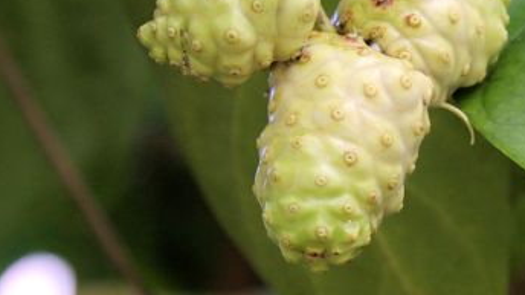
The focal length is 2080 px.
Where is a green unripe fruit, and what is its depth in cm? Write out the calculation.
Location: (336, 149)
Edges: (299, 262), (367, 45)
Span in the image = √((367 - 299)² + (262 - 45)²) = 227 px
True span ≈ 6.1 cm
Depth = focal length · true span / span in the image = 2080 · 6.1 / 227 = 55.9 cm
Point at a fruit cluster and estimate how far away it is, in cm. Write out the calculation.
Location: (331, 74)
Edges: (157, 3), (454, 107)
Span in the image = √((454 - 157)² + (107 - 3)²) = 315 px
True span ≈ 8.7 cm
Depth = focal length · true span / span in the image = 2080 · 8.7 / 315 = 57.4 cm
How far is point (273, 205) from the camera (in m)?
0.559
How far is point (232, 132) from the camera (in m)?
0.765
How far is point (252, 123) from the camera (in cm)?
75.7
